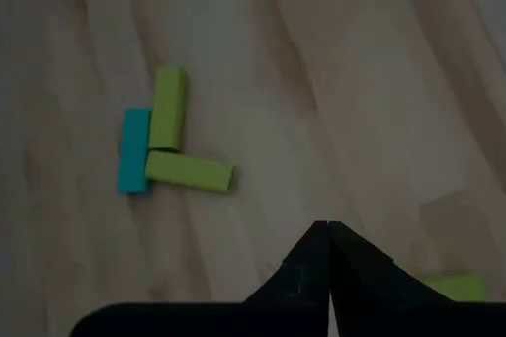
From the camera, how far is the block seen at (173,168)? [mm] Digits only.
269
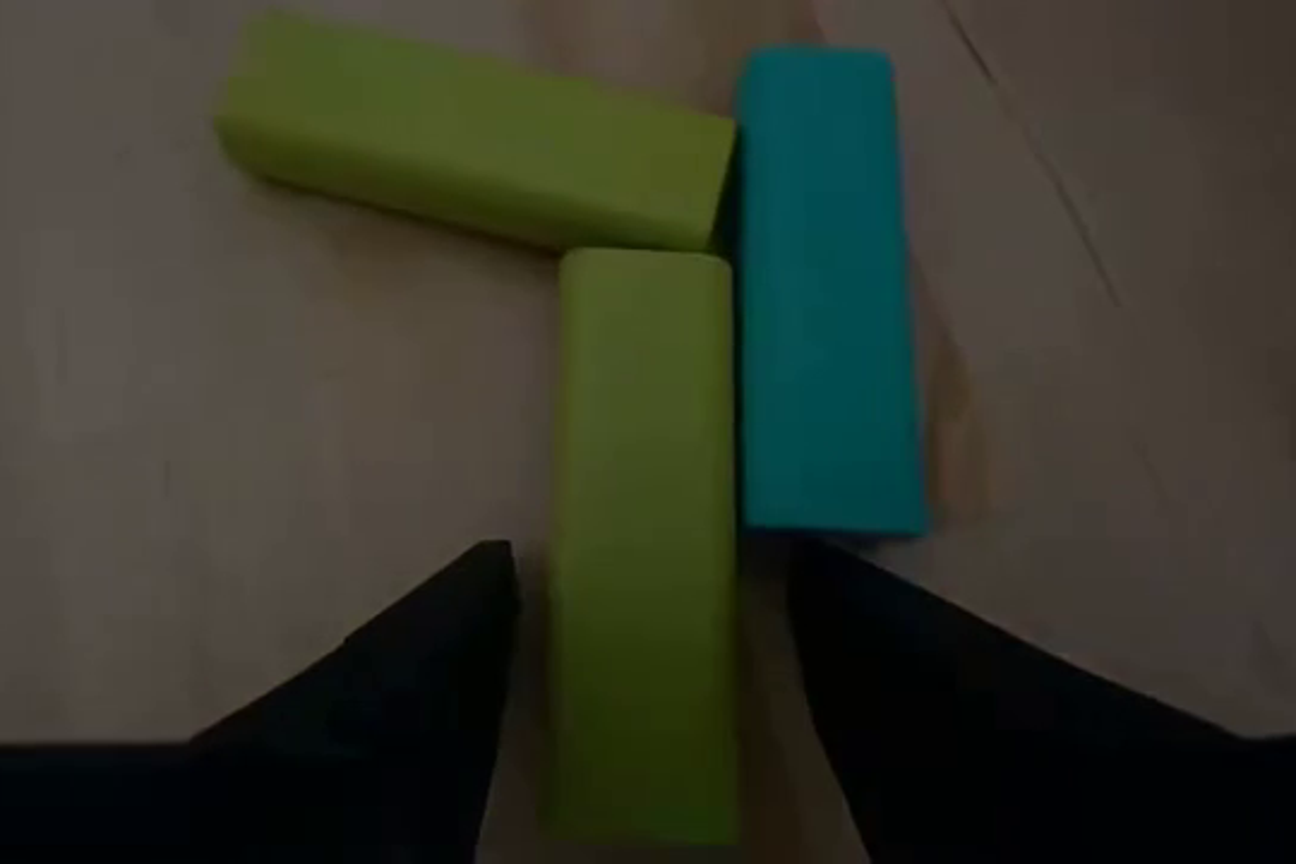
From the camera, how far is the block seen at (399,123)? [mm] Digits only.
115
